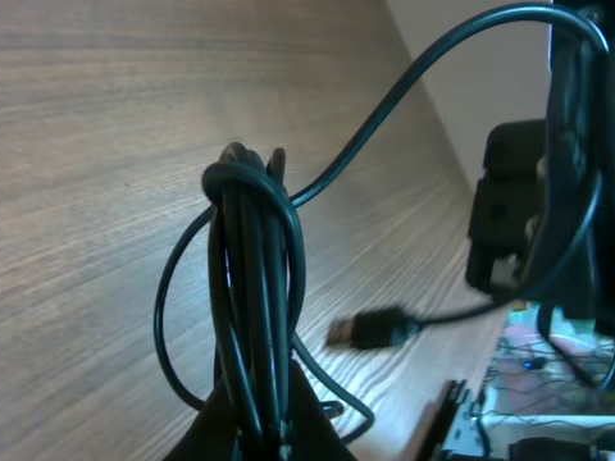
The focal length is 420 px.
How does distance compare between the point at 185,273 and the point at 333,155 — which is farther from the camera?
the point at 333,155

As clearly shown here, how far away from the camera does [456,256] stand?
71.8cm

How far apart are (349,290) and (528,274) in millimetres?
342

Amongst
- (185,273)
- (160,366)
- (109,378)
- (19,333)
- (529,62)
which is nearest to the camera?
(19,333)

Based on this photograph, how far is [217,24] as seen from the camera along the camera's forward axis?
43.6 cm

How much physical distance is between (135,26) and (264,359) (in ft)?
1.23

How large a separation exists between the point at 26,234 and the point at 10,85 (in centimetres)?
10.5

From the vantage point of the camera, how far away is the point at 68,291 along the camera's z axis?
0.827 feet

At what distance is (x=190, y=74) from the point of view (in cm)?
38.6

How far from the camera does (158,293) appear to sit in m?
0.29

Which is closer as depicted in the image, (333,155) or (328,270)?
(328,270)

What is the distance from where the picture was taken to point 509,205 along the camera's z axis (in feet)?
0.56

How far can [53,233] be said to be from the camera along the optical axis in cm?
25.5

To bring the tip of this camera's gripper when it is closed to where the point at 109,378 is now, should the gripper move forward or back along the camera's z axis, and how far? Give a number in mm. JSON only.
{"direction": "forward", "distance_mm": 162}

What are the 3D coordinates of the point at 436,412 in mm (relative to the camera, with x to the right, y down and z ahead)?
(159, 228, 532)

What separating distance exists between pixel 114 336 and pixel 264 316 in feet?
0.76

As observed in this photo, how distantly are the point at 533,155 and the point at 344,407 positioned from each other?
32.4 cm

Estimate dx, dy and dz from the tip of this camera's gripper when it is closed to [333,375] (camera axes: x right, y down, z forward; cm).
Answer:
(3.5, 11.0, 32.0)

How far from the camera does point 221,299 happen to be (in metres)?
0.08

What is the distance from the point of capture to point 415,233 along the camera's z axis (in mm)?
632

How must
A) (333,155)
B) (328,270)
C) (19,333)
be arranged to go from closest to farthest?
1. (19,333)
2. (328,270)
3. (333,155)

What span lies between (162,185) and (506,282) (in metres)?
0.26

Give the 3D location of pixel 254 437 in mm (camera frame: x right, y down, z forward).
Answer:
(-9, 34, 68)

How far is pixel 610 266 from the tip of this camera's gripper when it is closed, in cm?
10.5

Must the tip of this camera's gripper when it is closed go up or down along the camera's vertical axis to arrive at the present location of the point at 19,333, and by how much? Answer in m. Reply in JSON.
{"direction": "down", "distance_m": 0.026}

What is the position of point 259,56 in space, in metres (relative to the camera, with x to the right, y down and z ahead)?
(-0.056, -0.199, 0.474)

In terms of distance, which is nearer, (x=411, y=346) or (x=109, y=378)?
(x=109, y=378)
